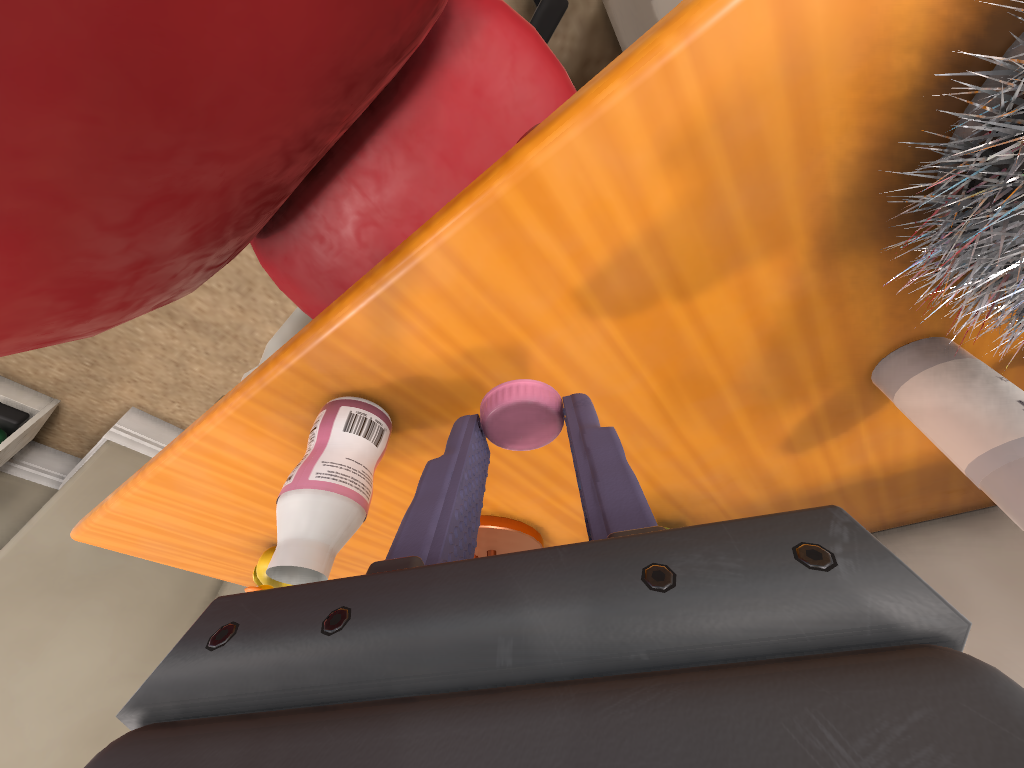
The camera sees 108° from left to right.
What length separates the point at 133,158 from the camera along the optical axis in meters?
0.17

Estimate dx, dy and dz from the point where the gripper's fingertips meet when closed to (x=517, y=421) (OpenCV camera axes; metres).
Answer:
(-0.003, -0.003, -0.010)

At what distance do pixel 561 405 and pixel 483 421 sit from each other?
0.100 ft

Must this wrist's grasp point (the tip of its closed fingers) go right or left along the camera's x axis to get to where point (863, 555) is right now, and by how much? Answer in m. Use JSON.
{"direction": "right", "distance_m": 0.041}

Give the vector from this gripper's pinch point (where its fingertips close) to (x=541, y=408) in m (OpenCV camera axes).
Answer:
(0.006, -0.008, -0.015)

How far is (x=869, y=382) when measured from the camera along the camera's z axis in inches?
9.19

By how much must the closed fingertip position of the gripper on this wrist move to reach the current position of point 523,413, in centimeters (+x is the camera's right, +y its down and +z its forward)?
(-0.1, -0.6, -1.3)

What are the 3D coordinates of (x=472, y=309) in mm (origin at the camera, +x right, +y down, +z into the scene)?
(-21, -39, 195)

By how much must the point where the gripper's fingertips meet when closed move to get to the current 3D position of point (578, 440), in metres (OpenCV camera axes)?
(0.015, 0.000, -0.038)

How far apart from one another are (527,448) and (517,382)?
31mm

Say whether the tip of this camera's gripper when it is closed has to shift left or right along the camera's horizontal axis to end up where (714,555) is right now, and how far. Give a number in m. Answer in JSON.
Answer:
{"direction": "right", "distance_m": 0.024}

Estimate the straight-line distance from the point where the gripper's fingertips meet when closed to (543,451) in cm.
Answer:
13.8

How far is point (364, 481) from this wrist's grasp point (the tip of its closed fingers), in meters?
0.11

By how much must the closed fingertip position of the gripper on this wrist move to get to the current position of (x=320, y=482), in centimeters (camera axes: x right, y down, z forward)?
(-10.5, 3.4, 4.1)

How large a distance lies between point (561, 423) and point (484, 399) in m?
0.03

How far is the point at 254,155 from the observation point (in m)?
0.22

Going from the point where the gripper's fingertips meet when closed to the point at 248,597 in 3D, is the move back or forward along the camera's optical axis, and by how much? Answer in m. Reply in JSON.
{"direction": "back", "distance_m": 0.083}

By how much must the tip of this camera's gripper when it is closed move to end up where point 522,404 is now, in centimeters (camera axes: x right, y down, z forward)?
(-0.2, -1.0, -1.7)

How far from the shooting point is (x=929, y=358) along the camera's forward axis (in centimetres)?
20.0

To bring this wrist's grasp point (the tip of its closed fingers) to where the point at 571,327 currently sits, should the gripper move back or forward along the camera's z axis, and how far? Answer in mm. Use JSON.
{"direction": "forward", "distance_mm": 52}
